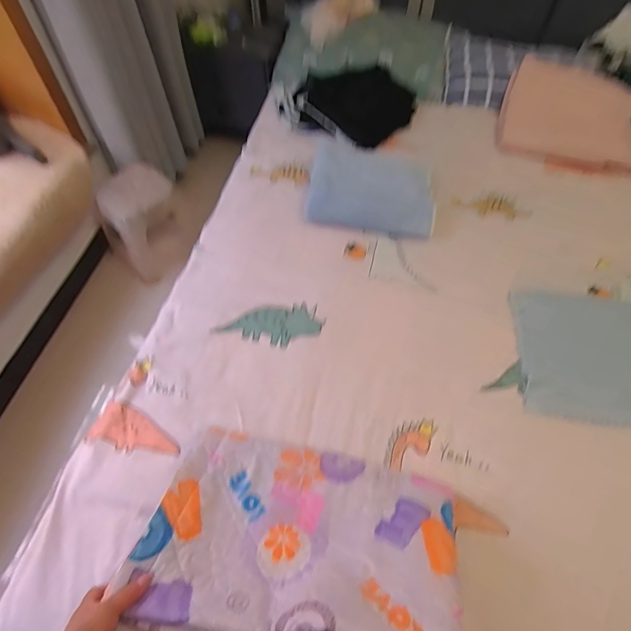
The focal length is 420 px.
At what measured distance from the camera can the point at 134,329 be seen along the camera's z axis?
74.95 inches

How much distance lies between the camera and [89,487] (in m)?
0.813

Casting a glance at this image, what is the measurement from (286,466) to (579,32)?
217.8 centimetres

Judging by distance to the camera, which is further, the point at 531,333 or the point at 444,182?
the point at 444,182

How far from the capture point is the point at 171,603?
1.711 ft

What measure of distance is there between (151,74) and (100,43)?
259 millimetres

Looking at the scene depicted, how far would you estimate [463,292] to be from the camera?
4.208 feet

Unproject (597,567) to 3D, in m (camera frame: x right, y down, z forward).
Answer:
(0.497, 0.446, 0.737)

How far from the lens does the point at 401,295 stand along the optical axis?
43.58 inches

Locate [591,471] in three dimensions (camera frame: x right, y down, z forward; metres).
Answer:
(0.564, 0.319, 0.853)

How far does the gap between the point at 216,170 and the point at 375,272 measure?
4.577 feet

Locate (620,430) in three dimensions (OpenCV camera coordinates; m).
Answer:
(0.649, 0.245, 0.890)

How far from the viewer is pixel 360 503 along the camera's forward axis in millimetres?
689

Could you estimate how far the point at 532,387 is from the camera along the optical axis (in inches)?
36.94

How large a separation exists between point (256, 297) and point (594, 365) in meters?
0.835

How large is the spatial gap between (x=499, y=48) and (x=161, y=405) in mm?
1862

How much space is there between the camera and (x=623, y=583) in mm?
723

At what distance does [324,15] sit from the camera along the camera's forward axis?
5.676 ft

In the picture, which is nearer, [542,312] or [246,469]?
[246,469]

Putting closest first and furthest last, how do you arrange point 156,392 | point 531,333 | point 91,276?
1. point 156,392
2. point 531,333
3. point 91,276

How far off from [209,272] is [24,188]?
0.898 meters

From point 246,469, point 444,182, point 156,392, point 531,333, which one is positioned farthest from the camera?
point 444,182
